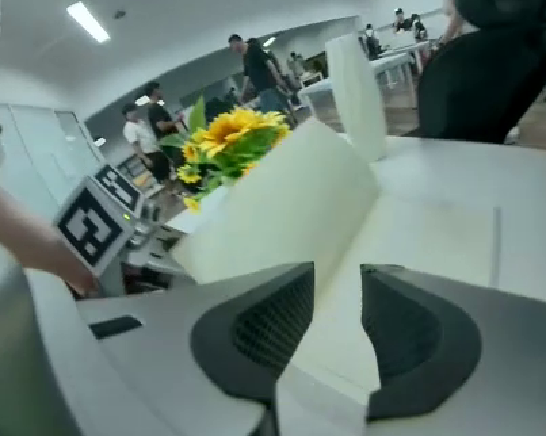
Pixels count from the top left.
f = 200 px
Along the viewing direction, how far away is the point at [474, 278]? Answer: 4.7 in
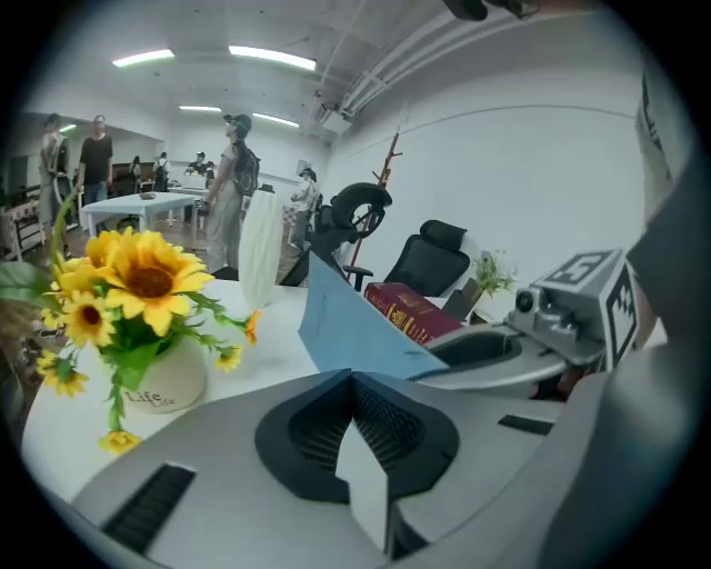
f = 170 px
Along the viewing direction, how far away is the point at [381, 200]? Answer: 18.3 in
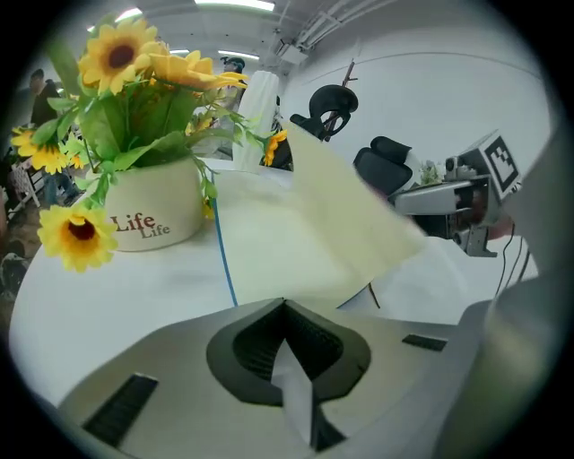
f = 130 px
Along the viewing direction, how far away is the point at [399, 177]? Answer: 28.9 in
